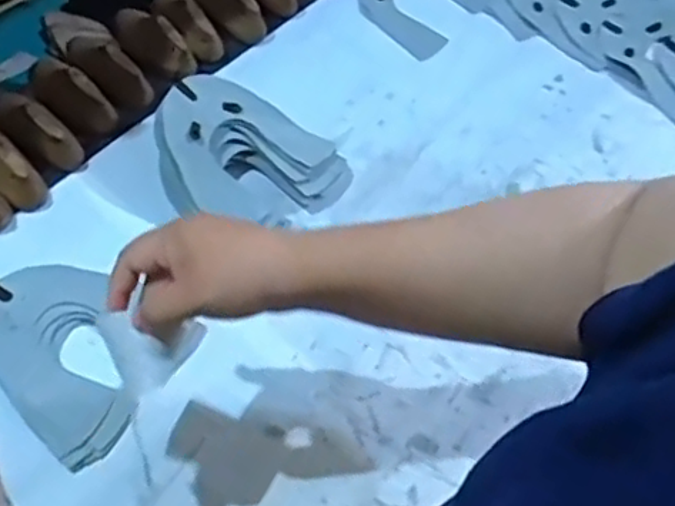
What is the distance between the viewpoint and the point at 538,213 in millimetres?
478

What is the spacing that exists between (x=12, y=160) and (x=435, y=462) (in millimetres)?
488

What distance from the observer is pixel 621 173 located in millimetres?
885

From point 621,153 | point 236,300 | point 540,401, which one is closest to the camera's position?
point 236,300

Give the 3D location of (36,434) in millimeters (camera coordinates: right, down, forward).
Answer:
(-256, 152, 681)

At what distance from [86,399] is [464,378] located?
0.34m

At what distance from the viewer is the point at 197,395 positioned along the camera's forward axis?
0.71 meters

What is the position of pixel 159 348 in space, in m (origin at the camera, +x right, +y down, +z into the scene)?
(-0.120, 0.062, 0.533)

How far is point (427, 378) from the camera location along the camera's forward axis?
0.74 m

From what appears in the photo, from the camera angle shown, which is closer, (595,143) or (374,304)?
(374,304)

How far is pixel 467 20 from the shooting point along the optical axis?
3.239ft

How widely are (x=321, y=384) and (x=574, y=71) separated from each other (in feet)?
1.62

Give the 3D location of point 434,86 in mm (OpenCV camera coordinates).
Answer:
(112, -196, 916)

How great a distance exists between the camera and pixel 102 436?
68.6 centimetres

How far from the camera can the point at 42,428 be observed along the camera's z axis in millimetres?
683

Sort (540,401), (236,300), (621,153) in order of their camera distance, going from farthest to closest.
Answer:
1. (621,153)
2. (540,401)
3. (236,300)

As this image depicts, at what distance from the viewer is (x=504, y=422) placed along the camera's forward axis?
716mm

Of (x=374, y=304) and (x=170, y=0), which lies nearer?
(x=374, y=304)

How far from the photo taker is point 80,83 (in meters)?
0.82

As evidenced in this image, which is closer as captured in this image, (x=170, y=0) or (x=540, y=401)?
(x=540, y=401)

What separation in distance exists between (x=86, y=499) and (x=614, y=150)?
648 mm

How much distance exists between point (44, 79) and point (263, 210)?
12.50 inches

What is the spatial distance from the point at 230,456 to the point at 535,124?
499 millimetres
